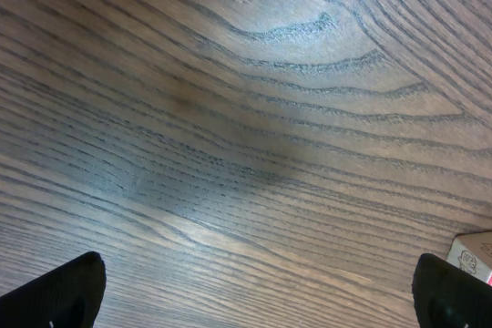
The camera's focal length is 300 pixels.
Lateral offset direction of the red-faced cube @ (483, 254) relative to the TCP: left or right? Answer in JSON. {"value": "right"}
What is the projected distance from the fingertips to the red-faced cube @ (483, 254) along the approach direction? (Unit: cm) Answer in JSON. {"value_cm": 6.9}
